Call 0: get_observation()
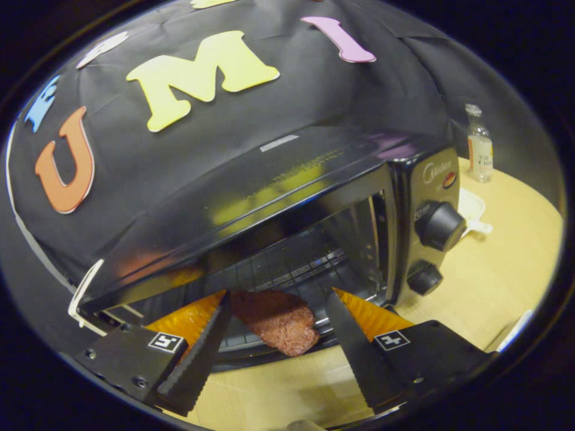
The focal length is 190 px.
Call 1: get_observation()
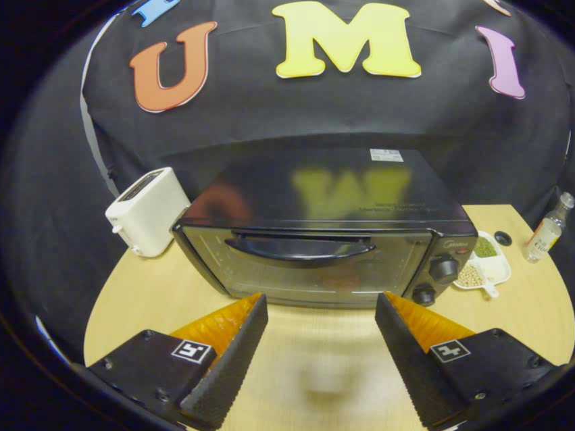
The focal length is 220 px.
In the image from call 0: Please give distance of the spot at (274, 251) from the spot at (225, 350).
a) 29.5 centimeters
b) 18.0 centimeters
b) 18.0 centimeters
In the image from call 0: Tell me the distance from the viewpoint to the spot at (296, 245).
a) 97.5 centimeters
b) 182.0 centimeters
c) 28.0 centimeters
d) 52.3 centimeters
c) 28.0 centimeters
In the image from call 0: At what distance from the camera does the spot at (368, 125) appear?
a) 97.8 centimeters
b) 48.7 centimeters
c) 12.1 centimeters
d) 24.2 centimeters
b) 48.7 centimeters
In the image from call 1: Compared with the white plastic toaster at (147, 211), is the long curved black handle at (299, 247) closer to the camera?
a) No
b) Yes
b) Yes
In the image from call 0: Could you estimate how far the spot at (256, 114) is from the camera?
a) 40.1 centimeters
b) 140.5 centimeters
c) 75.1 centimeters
a) 40.1 centimeters
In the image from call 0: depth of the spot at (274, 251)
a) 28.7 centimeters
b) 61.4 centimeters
a) 28.7 centimeters
